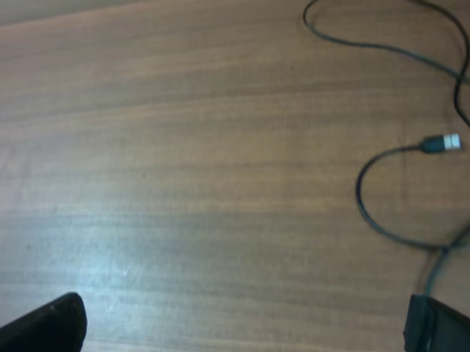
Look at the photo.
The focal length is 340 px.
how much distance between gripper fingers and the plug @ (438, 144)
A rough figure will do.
Around 30 cm.
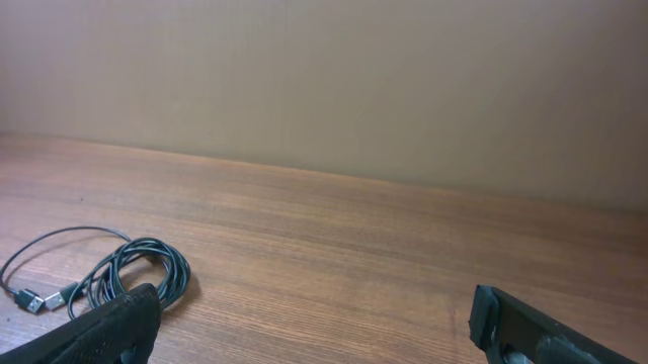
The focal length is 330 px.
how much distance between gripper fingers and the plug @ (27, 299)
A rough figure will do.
Around 37 cm.
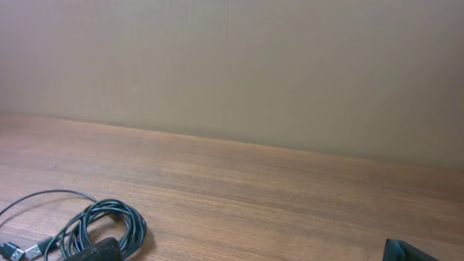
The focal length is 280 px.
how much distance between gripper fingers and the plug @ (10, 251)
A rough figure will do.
Around 37 cm.
